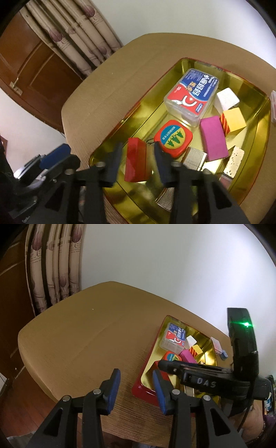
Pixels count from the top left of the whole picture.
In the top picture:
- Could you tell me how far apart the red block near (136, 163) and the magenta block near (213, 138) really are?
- around 0.125 metres
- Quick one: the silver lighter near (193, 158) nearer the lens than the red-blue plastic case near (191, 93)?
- yep
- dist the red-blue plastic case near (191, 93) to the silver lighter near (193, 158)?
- around 0.107 metres
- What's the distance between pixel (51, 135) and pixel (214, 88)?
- around 1.320 metres
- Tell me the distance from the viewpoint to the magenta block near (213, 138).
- around 0.133 metres
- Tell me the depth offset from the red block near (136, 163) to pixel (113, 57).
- around 0.308 metres
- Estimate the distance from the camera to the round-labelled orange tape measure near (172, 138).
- around 0.159 metres
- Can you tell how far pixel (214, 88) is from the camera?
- around 0.149 metres
